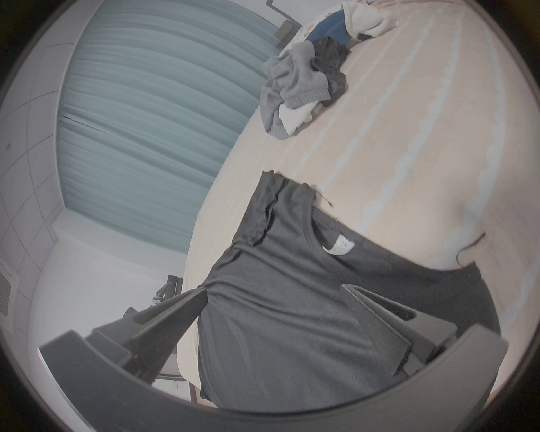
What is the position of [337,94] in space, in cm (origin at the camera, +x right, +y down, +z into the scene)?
(12.8, -22.7, 20.6)

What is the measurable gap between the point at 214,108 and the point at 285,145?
1.32 metres

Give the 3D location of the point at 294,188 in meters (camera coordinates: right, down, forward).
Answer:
(0.038, -0.042, 0.220)

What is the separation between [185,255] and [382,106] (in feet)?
9.68

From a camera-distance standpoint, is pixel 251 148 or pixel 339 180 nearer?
pixel 339 180

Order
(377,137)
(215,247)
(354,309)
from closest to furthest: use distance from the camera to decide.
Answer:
(354,309), (377,137), (215,247)

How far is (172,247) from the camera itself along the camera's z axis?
2256 millimetres

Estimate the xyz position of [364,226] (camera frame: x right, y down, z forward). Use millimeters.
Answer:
(93, 10, 128)

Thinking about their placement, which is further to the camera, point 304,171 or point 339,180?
point 304,171

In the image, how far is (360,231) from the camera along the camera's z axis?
129 mm

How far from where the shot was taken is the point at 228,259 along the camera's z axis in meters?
0.33

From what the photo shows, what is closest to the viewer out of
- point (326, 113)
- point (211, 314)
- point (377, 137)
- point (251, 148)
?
point (377, 137)

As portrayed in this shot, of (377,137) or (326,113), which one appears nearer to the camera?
(377,137)

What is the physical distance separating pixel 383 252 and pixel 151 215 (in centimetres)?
246.3

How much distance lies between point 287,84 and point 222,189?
2.037ft

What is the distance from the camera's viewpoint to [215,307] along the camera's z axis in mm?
327

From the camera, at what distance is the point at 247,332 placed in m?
0.20

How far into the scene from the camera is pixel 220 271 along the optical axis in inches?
13.93

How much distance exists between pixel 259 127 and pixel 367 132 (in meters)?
0.58

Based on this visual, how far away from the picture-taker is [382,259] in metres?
0.10

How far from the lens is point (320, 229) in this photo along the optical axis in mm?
164

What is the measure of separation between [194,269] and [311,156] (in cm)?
78.8

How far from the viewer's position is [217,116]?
1208mm
